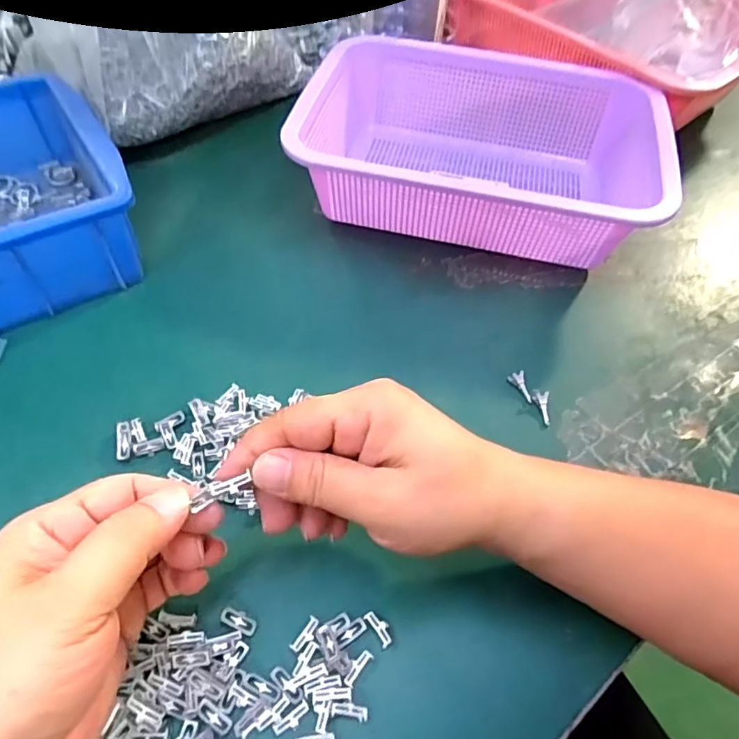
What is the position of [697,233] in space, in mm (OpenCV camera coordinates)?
(264, -110, 438)

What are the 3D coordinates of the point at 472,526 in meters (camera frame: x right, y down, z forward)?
(0.039, 0.060, 0.206)

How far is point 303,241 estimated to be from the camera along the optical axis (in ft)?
1.351

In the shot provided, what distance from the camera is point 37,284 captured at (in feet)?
1.108

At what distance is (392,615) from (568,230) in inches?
10.57

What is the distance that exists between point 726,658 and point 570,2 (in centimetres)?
59.5

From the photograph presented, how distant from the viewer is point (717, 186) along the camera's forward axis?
0.481 metres

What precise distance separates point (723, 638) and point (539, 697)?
0.080 metres

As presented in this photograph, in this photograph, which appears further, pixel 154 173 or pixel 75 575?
pixel 154 173

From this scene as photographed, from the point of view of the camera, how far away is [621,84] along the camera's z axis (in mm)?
426

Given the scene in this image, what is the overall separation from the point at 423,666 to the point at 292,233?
30.4 cm

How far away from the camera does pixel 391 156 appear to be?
18.93 inches

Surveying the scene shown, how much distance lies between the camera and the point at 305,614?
0.258 meters

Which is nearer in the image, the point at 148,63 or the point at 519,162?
the point at 148,63

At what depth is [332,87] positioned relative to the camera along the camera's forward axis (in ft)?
1.398

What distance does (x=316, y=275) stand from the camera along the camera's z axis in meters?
0.391

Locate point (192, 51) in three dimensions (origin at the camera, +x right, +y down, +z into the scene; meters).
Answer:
(-0.141, -0.253, 0.433)

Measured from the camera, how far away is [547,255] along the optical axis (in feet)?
1.304

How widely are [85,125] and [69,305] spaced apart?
120 mm

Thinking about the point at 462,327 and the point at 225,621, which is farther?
the point at 462,327

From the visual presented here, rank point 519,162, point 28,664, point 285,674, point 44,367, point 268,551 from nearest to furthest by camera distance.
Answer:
1. point 28,664
2. point 285,674
3. point 268,551
4. point 44,367
5. point 519,162

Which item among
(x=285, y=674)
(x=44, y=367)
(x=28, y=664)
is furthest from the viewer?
(x=44, y=367)

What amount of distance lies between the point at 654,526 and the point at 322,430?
0.141 meters
